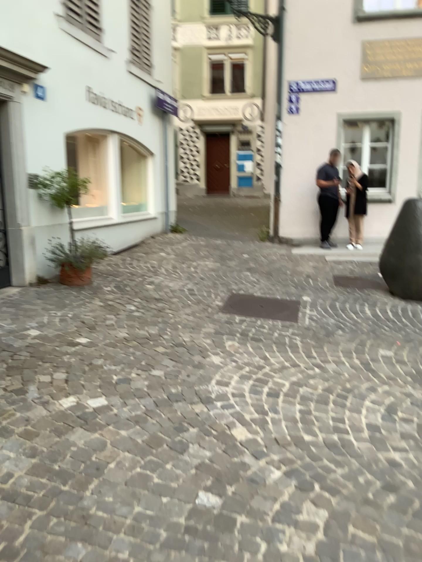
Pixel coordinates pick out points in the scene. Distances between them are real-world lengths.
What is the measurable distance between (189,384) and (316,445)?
3.14ft

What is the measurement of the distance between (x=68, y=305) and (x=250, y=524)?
10.8ft

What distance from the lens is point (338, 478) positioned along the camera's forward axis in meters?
2.32

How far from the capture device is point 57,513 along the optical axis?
74.7 inches

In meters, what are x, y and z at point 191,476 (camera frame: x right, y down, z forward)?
(-0.10, 0.94, 2.20)

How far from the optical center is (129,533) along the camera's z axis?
183 centimetres

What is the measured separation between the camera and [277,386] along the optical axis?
325 centimetres

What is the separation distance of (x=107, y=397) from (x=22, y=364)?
2.56 feet

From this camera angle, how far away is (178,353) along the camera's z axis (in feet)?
12.1

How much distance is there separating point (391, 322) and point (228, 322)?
1765mm

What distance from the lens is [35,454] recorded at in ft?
7.39

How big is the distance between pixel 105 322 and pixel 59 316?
18.1 inches

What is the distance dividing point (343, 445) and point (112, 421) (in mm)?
1305

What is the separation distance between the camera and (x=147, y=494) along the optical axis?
2.06m

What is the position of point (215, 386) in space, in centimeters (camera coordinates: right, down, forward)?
(2, 73, 316)

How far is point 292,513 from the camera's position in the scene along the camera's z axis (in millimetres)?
2029

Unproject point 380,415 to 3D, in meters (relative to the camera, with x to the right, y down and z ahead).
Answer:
(1.10, 0.88, 3.02)

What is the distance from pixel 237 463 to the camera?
234 cm
